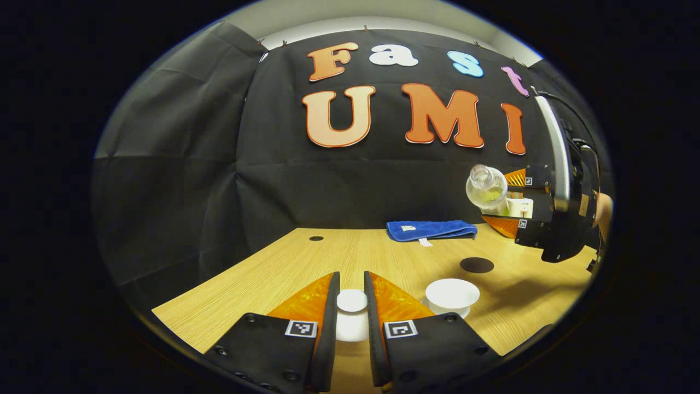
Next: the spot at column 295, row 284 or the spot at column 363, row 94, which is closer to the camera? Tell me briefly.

the spot at column 295, row 284

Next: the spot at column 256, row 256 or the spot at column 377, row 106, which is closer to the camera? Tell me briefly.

the spot at column 256, row 256

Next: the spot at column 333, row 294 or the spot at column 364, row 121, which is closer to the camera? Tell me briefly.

the spot at column 333, row 294

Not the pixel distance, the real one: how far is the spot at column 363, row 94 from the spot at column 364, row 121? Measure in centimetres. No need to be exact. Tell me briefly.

approx 15 centimeters

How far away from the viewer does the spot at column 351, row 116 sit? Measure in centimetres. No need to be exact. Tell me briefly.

Looks like 64 centimeters.

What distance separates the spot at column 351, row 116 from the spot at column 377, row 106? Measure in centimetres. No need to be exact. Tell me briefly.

Just about 11 centimeters.

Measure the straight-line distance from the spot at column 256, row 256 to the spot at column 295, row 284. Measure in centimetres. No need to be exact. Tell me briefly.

Looks like 19 centimeters.

